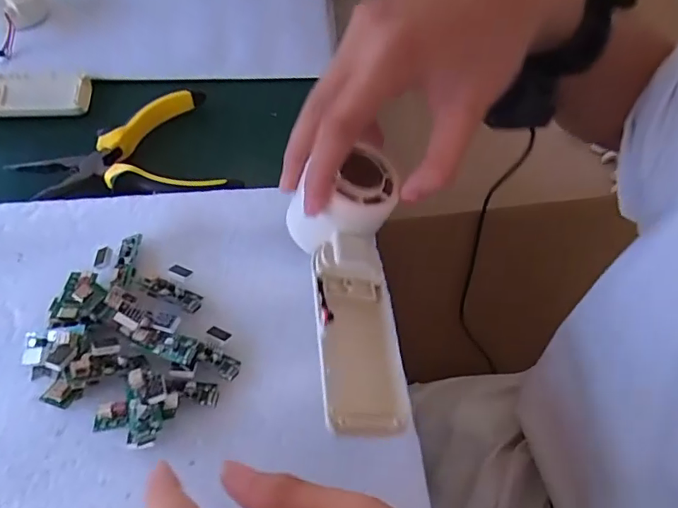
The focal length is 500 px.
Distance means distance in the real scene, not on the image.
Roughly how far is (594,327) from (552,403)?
0.062 metres

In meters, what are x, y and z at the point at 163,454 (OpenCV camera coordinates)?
(-0.084, 0.097, 0.239)

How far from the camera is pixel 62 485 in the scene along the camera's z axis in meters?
0.230

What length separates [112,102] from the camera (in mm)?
418

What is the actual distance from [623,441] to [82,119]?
0.441 m

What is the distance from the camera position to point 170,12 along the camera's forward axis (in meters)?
0.528

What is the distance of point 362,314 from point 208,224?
0.121 metres

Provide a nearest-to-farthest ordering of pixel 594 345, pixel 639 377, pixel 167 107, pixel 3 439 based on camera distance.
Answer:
pixel 3 439
pixel 639 377
pixel 594 345
pixel 167 107

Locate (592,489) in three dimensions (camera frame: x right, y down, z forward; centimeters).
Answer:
(15.4, 14.3, 29.6)

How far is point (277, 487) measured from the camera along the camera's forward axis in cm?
18.9

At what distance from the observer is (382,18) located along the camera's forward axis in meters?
0.257

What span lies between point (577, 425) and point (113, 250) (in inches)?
12.29

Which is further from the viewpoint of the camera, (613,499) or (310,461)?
(613,499)

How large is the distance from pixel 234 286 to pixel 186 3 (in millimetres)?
376

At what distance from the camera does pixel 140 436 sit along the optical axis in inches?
9.02

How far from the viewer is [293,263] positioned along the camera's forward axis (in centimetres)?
30.5

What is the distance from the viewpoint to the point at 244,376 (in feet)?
0.862

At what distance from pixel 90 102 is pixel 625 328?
0.425 meters

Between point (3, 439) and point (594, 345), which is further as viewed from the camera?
point (594, 345)

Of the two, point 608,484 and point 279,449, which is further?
point 608,484

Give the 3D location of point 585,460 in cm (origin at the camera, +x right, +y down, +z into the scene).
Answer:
(15.5, 13.0, 30.8)

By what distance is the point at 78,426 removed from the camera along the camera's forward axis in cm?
24.6

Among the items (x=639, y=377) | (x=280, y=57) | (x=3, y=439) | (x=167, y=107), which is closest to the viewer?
(x=3, y=439)
